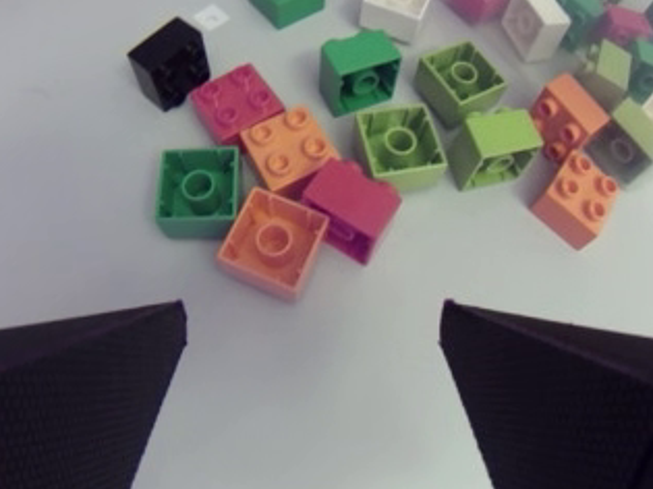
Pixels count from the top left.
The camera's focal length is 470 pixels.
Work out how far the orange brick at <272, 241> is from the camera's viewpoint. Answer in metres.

0.177 metres

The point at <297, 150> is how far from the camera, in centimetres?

18.7 centimetres

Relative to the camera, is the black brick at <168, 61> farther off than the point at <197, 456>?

Yes

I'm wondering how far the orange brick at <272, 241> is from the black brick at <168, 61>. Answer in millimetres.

94 millimetres

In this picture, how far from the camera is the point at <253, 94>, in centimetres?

19.2 centimetres

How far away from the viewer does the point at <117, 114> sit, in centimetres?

21.3 centimetres

